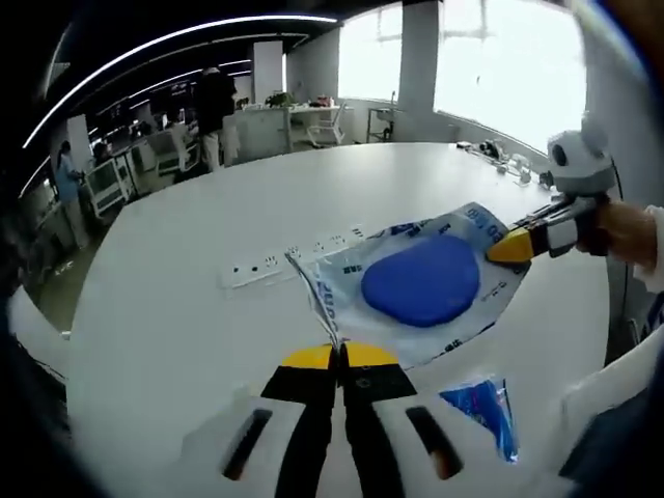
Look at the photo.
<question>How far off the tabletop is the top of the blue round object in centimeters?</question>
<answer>12.9</answer>
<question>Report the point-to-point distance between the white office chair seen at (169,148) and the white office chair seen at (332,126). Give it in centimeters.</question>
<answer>194.7</answer>
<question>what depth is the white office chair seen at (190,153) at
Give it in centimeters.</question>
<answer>198.3</answer>
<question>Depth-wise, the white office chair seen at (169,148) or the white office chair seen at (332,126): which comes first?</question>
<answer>white office chair seen at (169,148)</answer>
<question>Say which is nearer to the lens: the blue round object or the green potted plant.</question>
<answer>blue round object</answer>
